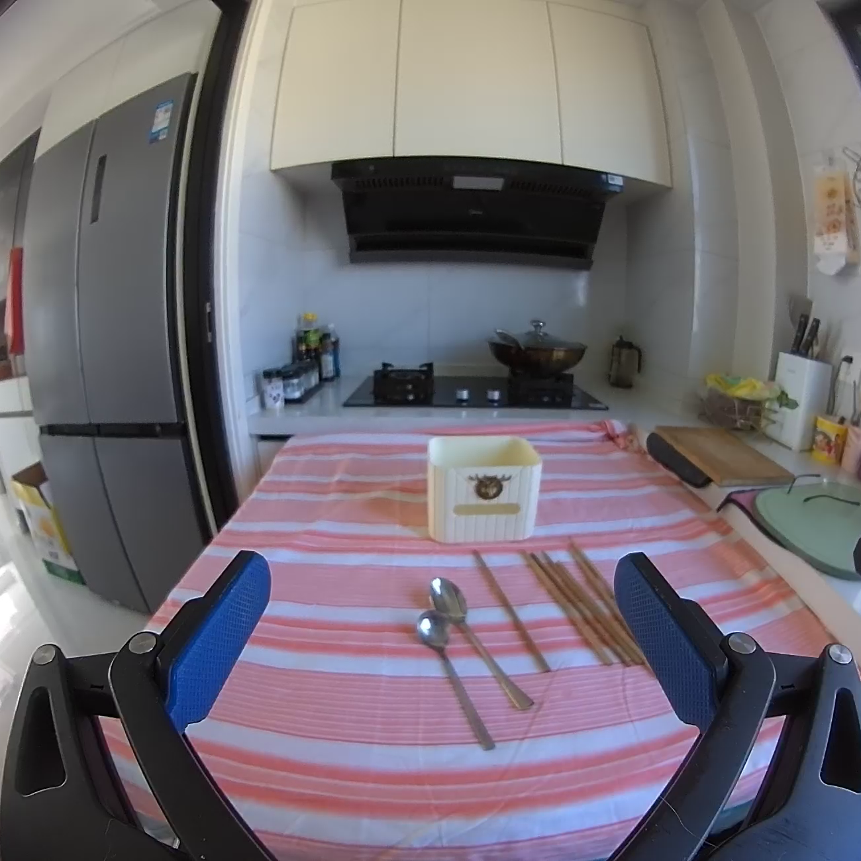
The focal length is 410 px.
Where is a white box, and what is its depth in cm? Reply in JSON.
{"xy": [483, 482], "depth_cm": 55.8}
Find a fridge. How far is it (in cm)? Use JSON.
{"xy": [104, 357], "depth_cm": 88.9}
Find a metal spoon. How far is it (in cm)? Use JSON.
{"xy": [431, 626], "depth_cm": 40.4}
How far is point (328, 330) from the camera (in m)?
1.433
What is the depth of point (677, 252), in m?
1.038
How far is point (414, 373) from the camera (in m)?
1.298
